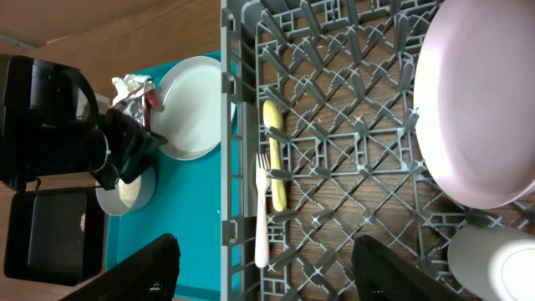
**Which side of the frame, left or right, is free of the upright whitish-pink plate @ (x=476, y=99)?**
left

**Calling sorted(objects, key=lambda o: o.y) on pixel coordinates with y pointing down, which is last, the white fork @ (x=261, y=208) or the yellow utensil @ (x=274, y=159)?**
the white fork

**In OpenGL-style texture coordinates with v = 0 at the bottom of the image, which has the greater v, the yellow utensil @ (x=274, y=159) or the white fork @ (x=261, y=208)?**
the yellow utensil

